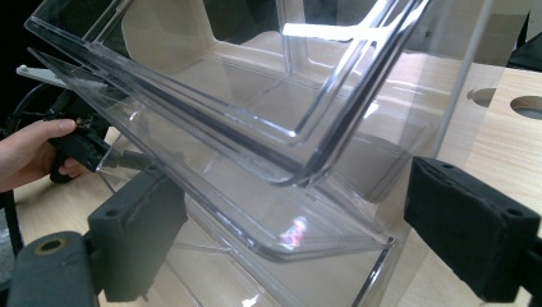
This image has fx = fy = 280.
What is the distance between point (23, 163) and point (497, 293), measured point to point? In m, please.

0.431 m.

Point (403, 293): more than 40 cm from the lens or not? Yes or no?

No.

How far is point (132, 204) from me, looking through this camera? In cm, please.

6.9 cm.

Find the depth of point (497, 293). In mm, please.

68 mm.

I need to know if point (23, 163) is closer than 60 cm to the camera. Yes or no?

Yes.

